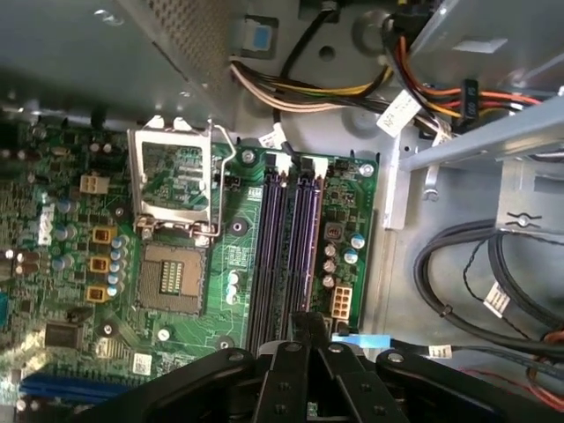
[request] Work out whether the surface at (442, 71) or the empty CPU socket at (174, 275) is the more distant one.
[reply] The more distant is the empty CPU socket at (174, 275).
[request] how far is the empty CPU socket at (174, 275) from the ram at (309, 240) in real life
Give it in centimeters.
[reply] Around 8.8 cm, point to point.
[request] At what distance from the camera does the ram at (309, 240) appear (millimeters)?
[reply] Looks like 199 mm.
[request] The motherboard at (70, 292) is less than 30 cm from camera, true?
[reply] yep
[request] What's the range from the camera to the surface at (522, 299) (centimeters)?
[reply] Approximately 18.9 cm.
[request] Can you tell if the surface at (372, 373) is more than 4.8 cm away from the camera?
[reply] yep
